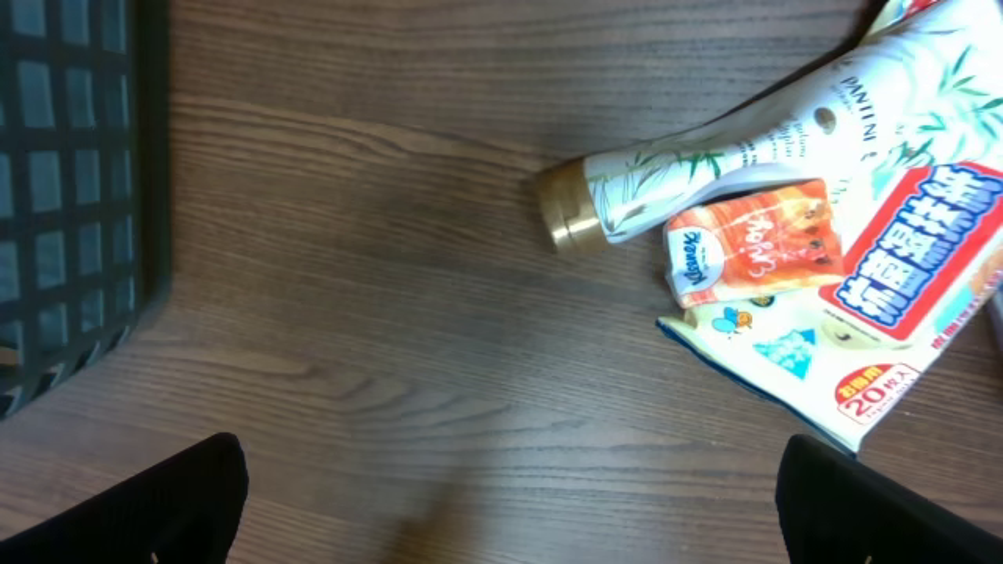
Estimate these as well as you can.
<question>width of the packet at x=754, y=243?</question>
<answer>4.8 cm</answer>
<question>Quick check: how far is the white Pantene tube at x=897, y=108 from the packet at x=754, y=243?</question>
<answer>7.8 cm</answer>
